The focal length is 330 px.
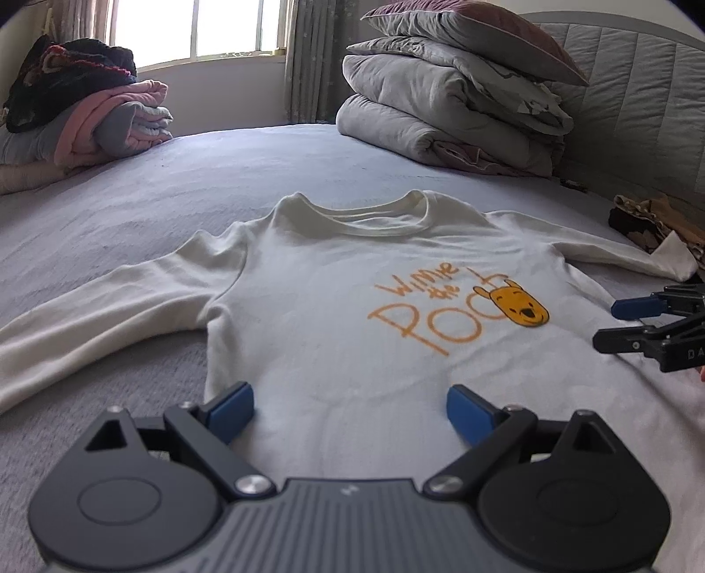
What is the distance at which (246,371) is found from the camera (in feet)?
0.52

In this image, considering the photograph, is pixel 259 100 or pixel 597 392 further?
pixel 259 100

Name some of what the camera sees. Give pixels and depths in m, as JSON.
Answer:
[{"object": "bed", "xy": [220, 172], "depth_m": 0.532}, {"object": "cream shirt", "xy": [352, 317], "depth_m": 0.204}]

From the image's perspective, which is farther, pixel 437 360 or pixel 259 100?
pixel 259 100

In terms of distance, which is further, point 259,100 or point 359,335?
point 259,100

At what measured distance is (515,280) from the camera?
25.8 cm

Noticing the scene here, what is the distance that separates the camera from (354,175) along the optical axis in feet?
1.73

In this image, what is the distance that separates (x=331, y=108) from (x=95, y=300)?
7.688 ft

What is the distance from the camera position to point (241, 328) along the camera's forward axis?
18.4cm

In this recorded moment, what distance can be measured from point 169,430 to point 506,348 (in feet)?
0.60

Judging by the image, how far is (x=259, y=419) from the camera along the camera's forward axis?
136mm

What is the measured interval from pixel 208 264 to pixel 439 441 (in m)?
0.21

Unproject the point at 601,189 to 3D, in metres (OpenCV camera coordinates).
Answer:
(0.695, -0.334, 0.665)

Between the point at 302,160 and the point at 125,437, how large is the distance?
2.109 feet

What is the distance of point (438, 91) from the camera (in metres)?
0.56

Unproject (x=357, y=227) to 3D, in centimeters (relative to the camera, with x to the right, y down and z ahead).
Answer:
(0.7, -7.8, 30.3)

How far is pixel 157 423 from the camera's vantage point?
0.08 metres

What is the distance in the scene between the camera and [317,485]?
0.06 metres
